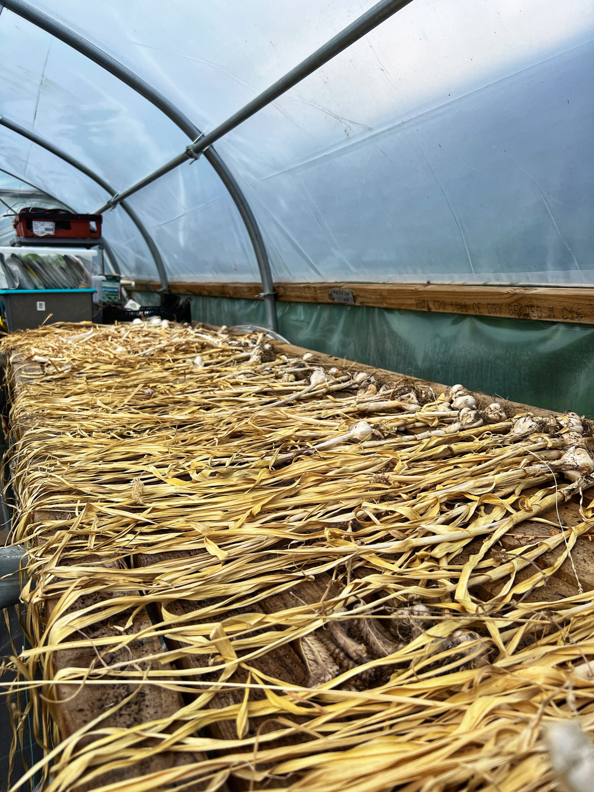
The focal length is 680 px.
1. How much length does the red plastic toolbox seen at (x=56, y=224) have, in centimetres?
43.0 cm.
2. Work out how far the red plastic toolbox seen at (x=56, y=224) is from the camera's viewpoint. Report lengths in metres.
3.319 m.
